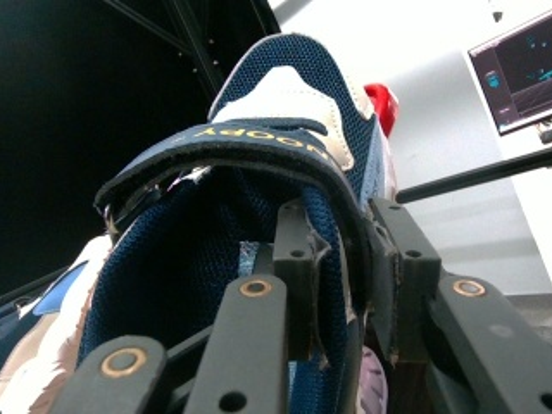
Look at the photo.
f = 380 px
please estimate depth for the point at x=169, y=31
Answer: 144.2 centimetres.
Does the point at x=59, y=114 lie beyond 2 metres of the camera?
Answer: No.
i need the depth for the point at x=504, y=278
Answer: 160.0 centimetres.
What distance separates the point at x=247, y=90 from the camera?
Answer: 16.3 centimetres.
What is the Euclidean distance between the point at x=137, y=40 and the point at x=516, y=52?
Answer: 139.0 centimetres.
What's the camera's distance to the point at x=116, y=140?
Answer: 131.3 centimetres.
